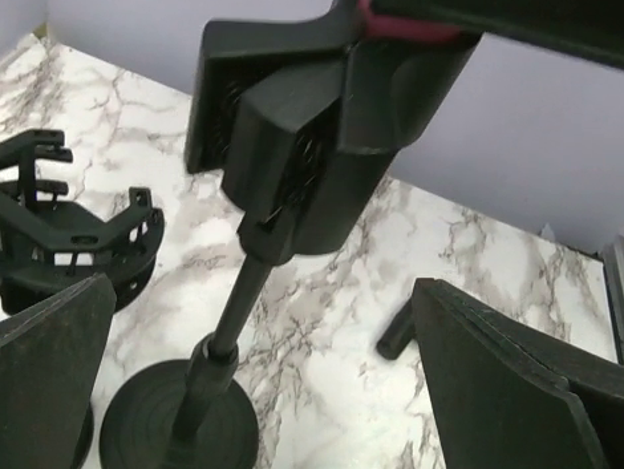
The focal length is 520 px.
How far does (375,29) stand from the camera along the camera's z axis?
137 mm

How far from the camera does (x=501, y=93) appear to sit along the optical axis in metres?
0.55

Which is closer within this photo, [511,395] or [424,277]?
[511,395]

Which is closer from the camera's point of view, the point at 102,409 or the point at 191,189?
the point at 102,409

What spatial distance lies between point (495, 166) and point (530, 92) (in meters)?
0.10

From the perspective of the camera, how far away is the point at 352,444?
0.40m

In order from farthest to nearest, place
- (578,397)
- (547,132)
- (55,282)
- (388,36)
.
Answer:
1. (547,132)
2. (55,282)
3. (388,36)
4. (578,397)

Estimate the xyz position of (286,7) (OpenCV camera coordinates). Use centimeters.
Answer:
(-2.7, -23.6, 53.5)

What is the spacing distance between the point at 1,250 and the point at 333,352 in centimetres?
28.9

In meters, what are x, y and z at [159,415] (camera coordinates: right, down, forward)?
(-0.106, 0.126, 0.357)

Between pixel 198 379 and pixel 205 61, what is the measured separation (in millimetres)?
200

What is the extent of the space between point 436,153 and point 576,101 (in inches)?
5.99

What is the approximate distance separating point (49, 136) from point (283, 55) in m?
0.19

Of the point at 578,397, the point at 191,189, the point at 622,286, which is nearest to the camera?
the point at 578,397

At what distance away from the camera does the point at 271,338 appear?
0.44 meters

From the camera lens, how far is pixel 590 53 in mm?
127

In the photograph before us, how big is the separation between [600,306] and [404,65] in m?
0.55

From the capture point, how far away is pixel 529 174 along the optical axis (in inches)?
24.06

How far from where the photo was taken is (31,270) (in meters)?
0.21

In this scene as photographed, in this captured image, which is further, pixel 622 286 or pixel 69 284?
pixel 622 286

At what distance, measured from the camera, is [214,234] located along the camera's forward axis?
484 mm

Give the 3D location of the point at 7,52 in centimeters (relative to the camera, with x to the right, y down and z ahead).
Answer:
(-33.5, -20.0, 54.9)

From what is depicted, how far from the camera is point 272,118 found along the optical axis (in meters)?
0.11
